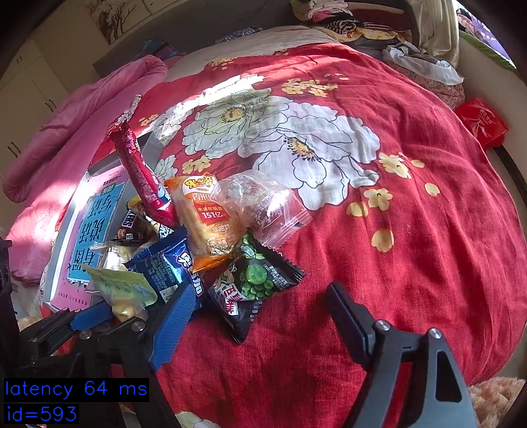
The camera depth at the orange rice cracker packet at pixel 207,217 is 0.147m.
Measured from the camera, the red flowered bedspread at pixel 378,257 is 0.120m away.
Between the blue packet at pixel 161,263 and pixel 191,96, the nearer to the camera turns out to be the blue packet at pixel 161,263.
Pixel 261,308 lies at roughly 0.126m from the camera.
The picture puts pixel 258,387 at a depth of 0.103m.
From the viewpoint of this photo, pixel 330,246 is 0.134m away.
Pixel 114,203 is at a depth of 0.252m.
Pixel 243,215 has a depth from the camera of 0.139m.
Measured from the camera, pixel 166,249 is 0.137m away.
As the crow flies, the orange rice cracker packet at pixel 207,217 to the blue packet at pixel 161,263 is 0.048m.
